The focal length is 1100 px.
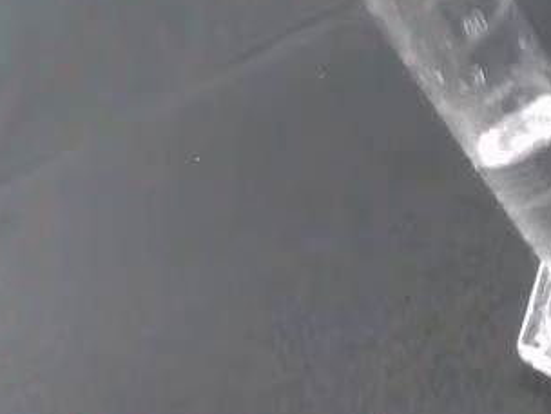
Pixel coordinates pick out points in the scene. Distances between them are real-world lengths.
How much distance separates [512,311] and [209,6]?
325 mm

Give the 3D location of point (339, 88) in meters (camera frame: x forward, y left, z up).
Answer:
(0.445, -0.026, 0.048)

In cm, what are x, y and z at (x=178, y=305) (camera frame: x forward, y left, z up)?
(40.5, 3.5, -3.6)

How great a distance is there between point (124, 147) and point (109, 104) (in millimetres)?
53

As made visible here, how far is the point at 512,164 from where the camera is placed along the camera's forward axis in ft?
0.780

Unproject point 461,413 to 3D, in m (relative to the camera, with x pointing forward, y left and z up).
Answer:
(0.287, -0.049, -0.054)

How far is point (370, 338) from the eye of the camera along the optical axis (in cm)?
33.0

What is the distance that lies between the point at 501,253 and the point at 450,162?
0.054 meters

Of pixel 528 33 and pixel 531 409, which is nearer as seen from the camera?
pixel 528 33

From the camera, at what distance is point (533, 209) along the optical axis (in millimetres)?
245

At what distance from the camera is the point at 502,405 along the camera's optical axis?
0.280 meters

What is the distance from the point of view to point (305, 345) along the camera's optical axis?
0.346 metres

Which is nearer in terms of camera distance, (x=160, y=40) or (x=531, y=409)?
(x=531, y=409)

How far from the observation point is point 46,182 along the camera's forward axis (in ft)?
1.806

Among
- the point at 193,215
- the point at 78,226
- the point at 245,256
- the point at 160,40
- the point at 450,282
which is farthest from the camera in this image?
the point at 160,40

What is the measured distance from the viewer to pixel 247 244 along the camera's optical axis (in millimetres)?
407

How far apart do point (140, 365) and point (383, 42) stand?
16.2 centimetres

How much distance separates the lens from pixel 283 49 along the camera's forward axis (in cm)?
49.9

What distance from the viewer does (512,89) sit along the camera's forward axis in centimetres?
22.8

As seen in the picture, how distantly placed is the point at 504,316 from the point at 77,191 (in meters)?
0.273

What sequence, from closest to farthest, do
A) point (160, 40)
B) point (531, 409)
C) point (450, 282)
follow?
point (531, 409) → point (450, 282) → point (160, 40)

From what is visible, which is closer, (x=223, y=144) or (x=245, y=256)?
(x=245, y=256)

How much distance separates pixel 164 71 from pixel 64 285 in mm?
139
